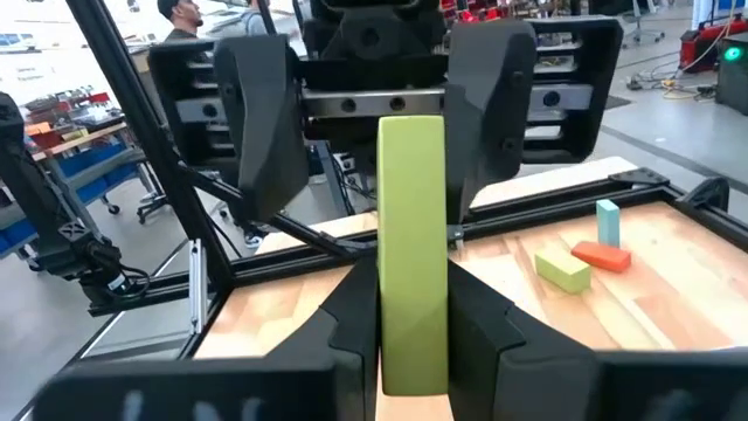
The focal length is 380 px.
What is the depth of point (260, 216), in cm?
12.0
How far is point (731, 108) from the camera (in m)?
2.783
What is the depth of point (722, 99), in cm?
286.8
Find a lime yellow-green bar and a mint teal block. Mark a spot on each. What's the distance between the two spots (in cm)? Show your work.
Lime yellow-green bar: at (411, 135), depth ~ 8.5 cm
Mint teal block: at (609, 212), depth ~ 47.6 cm
Offset in the image plane ~ 29.2 cm
Depth offset = 47.6 - 8.5 = 39.1 cm
Straight-line distance = sqrt(offset in the image plane**2 + depth offset**2) = sqrt(29.2**2 + 39.1**2) = 48.8 cm
